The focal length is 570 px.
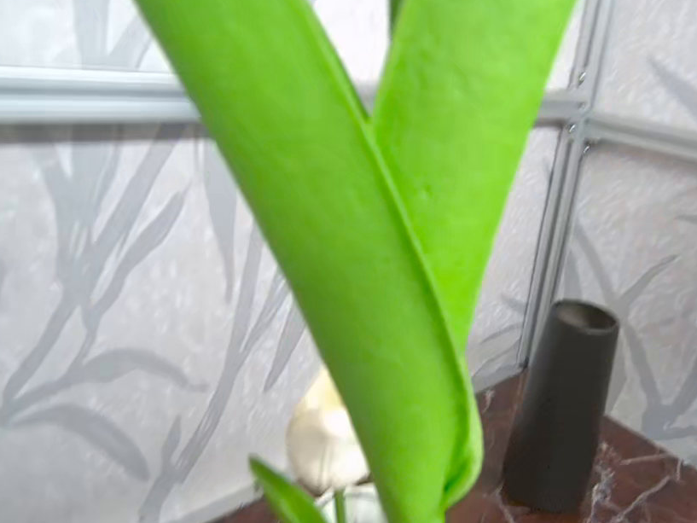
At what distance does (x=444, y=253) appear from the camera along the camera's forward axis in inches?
2.76

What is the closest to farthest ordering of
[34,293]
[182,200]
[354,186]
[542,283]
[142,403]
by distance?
[354,186]
[34,293]
[182,200]
[142,403]
[542,283]

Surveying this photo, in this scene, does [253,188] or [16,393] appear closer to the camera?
[253,188]

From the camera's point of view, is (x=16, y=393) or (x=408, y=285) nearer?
(x=408, y=285)

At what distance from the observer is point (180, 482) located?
608mm

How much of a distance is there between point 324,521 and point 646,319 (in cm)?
67.8

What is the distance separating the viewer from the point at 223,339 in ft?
1.94

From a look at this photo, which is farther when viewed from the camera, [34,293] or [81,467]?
[81,467]

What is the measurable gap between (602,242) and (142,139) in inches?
24.65

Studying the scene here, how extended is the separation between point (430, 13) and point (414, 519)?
0.194 feet

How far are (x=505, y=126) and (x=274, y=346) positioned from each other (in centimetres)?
58.1

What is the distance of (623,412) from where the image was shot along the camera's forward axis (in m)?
0.81

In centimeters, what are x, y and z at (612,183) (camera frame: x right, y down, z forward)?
(38.0, -10.3, 78.2)

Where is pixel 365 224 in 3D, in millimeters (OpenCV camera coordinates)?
(2, -4, 64)

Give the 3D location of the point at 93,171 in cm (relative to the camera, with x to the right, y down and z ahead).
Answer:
(-19.1, -6.3, 47.8)

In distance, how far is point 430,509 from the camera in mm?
76

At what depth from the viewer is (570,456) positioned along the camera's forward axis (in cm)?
57.4

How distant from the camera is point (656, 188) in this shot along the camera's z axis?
2.402ft

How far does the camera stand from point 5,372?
1.588 feet

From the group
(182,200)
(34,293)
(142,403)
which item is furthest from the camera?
(142,403)

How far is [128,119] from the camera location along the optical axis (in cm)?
44.2

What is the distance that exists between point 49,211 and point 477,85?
18.39 inches

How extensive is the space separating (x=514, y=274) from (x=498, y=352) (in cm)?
12.7
